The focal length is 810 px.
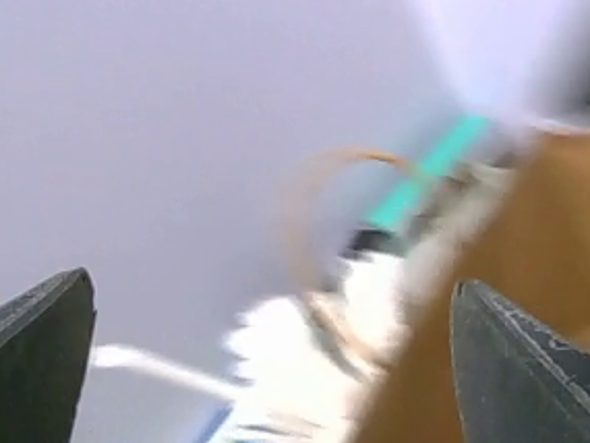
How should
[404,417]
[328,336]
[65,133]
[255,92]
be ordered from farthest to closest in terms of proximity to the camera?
1. [255,92]
2. [65,133]
3. [328,336]
4. [404,417]

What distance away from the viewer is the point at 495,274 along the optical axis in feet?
1.427

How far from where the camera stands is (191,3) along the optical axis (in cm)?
70.6

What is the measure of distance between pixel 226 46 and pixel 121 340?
27.9cm

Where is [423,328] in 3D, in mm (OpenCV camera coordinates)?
(63, 52, 397)

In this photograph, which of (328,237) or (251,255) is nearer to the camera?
(251,255)

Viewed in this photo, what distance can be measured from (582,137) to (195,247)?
41.3 cm

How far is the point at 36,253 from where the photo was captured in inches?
25.37

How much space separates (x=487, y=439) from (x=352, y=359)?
0.419m

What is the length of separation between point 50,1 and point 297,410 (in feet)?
1.182

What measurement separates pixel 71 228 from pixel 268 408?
0.245 m

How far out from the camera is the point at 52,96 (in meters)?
0.634

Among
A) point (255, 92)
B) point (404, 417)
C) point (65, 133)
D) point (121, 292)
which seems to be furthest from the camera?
point (255, 92)

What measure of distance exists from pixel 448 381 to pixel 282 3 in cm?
46.8

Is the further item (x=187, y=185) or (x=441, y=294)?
(x=187, y=185)

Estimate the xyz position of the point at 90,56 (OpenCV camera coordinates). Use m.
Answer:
(-0.165, -0.133, 0.649)

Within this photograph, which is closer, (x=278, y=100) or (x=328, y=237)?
(x=278, y=100)

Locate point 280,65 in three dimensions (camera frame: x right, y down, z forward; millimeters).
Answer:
(-14, -152, 783)

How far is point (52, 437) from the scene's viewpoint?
12.9 cm

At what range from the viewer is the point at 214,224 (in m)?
0.763

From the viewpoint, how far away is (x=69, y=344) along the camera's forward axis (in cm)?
13.7

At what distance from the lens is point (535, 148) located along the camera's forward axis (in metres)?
0.444

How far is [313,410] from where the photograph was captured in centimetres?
52.5
